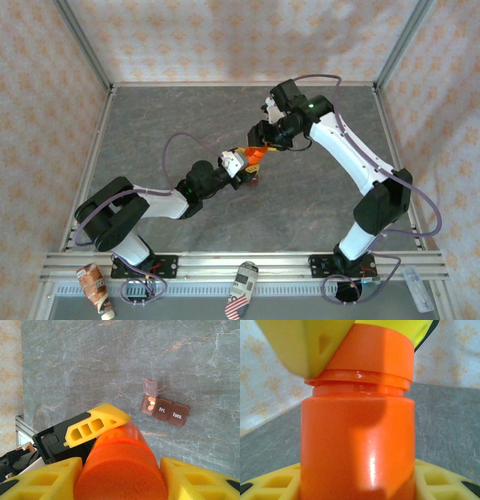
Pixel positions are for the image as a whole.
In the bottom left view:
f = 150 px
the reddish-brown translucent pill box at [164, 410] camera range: 265 millimeters.
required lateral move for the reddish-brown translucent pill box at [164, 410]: Right.
